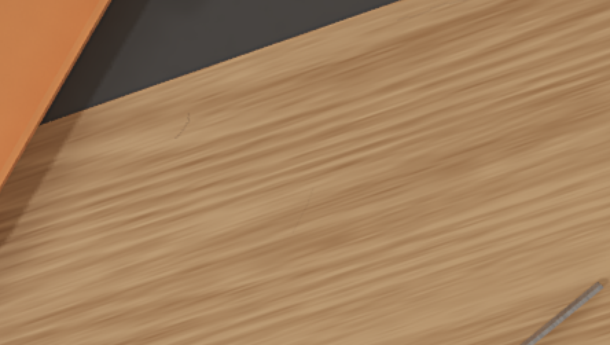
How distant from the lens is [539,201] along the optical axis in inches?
12.43

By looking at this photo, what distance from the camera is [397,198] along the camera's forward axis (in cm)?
31.0

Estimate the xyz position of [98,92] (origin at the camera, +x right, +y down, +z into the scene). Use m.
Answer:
(-0.064, -0.025, 0.291)

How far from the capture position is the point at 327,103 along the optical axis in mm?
300

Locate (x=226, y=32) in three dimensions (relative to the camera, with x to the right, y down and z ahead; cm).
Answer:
(-2.4, -4.3, 29.2)

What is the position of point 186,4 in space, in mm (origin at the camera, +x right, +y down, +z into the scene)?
(-36, -51, 289)

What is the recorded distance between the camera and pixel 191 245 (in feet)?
1.001

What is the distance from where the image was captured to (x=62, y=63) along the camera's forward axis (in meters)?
0.285

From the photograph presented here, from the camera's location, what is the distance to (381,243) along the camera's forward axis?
0.313m

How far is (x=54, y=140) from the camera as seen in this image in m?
0.292

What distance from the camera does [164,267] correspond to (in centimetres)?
30.5

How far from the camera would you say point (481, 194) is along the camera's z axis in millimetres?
313
